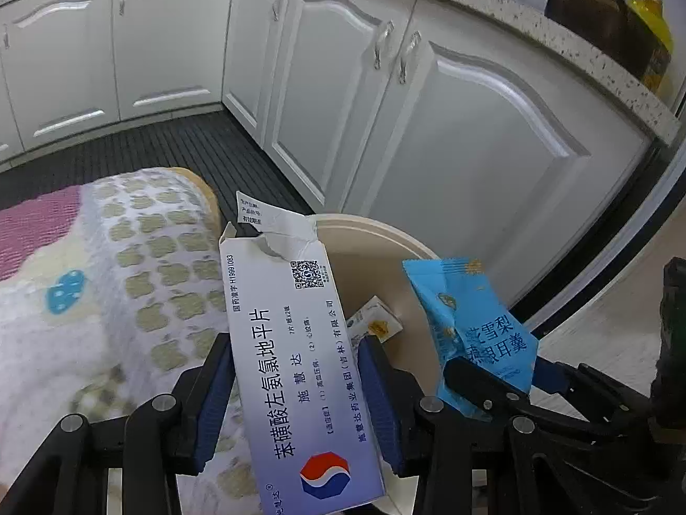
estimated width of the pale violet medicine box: 4.3 centimeters.
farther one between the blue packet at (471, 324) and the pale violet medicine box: The blue packet.
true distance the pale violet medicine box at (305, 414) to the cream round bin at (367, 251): 29.8 centimeters.
